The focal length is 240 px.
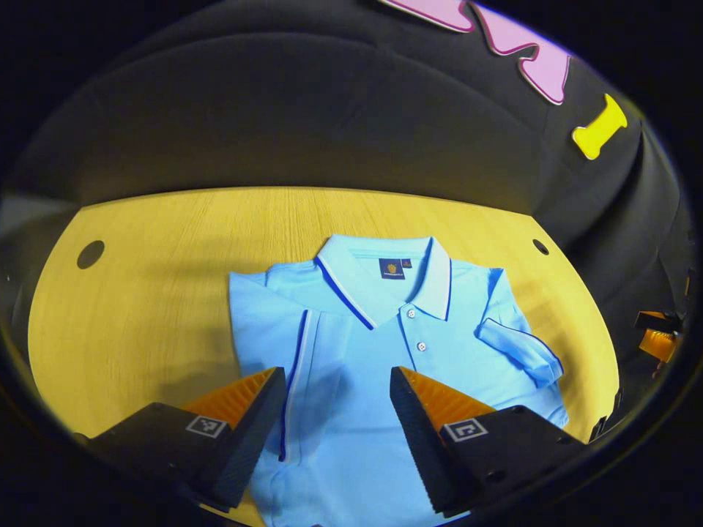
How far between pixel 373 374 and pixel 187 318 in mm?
173

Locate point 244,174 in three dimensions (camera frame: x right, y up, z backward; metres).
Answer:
(-0.144, 0.140, -0.276)

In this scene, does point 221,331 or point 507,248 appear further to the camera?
point 507,248

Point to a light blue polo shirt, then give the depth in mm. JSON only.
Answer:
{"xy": [387, 329], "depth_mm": 206}

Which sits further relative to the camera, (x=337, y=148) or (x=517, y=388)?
(x=337, y=148)

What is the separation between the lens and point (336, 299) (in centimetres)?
21.8

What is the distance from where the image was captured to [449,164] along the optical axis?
0.985ft

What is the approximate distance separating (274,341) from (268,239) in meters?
0.137

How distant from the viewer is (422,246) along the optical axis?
0.957 ft

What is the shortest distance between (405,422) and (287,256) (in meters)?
0.208

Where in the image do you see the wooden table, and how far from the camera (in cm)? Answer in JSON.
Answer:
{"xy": [168, 293], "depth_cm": 17.9}

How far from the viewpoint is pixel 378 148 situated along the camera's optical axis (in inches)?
10.40

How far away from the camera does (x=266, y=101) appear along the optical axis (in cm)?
17.1

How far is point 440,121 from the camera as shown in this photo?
21.9 cm

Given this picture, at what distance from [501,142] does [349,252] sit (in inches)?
11.69

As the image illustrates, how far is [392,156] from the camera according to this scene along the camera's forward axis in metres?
0.281

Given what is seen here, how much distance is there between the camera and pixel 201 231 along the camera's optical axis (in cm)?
24.2

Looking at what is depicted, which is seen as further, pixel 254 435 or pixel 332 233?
pixel 332 233

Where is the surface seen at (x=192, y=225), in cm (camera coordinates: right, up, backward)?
(-20.1, 5.6, -24.6)
